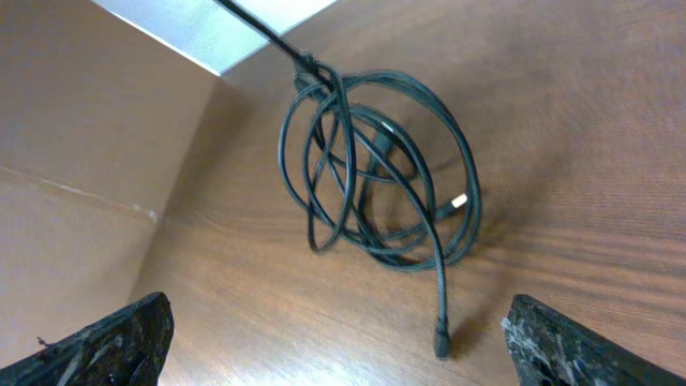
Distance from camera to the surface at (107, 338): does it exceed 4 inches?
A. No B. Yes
A
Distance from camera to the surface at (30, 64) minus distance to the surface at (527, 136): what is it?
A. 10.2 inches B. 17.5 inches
B
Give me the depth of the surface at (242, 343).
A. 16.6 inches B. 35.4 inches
A
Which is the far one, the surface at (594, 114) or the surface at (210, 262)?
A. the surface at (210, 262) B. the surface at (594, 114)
A
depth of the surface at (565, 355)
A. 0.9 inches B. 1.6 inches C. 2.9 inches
C
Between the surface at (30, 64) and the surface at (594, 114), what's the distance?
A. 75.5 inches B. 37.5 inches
B
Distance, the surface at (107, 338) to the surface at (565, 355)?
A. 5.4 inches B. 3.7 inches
B
